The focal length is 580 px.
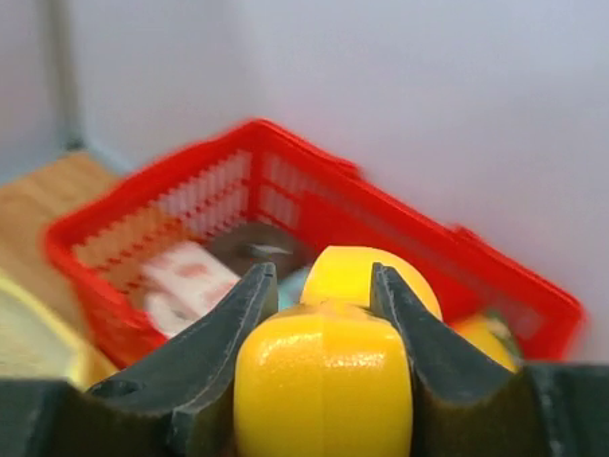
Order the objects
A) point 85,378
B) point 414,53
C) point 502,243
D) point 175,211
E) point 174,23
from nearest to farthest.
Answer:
point 85,378 < point 414,53 < point 502,243 < point 175,211 < point 174,23

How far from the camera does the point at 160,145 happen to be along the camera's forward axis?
0.906 metres

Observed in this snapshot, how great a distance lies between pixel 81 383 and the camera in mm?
520

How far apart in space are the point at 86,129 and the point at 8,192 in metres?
0.177

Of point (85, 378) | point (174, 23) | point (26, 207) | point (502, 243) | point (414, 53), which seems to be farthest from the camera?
point (26, 207)

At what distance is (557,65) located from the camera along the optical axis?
0.492m

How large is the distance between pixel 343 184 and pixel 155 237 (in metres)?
0.224

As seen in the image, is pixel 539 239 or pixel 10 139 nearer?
pixel 539 239

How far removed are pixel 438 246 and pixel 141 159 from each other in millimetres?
541

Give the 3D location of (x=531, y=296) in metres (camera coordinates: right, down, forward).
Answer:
(0.234, 0.070, 0.590)

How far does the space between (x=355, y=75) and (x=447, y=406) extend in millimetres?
595

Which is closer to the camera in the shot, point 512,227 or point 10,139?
point 512,227

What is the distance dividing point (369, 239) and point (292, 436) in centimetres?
62.1

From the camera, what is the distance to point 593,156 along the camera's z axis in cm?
51.3

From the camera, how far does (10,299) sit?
66.2cm

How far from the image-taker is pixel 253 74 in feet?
2.344

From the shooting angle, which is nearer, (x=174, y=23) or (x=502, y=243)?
(x=502, y=243)

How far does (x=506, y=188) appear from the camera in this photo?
581 millimetres

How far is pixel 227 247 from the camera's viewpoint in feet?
2.384

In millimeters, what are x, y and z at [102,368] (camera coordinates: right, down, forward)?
(-197, 138, 574)

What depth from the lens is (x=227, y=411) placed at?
8.2 cm

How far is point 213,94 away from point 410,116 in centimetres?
29.7

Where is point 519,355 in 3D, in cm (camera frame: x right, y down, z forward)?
(22.8, 13.5, 60.9)
